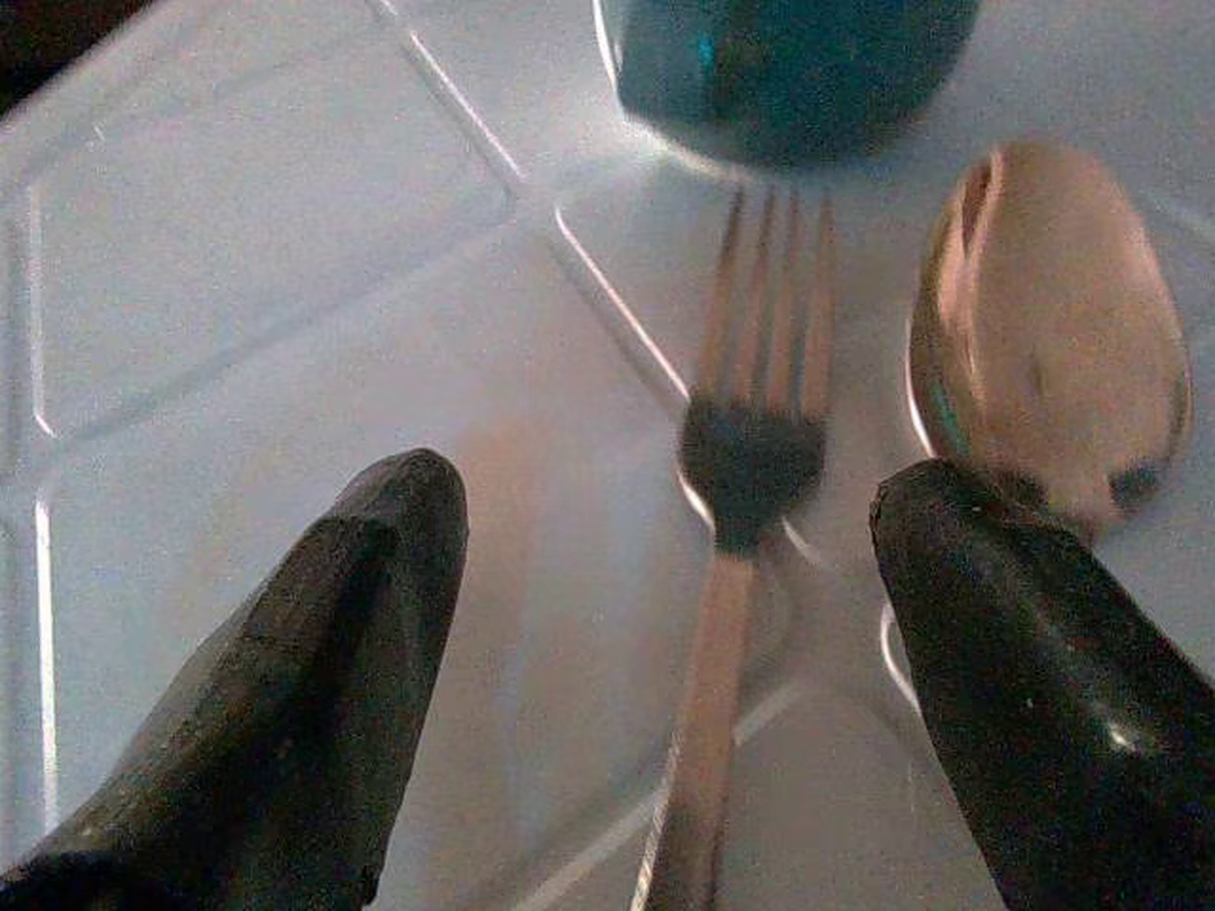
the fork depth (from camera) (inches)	4
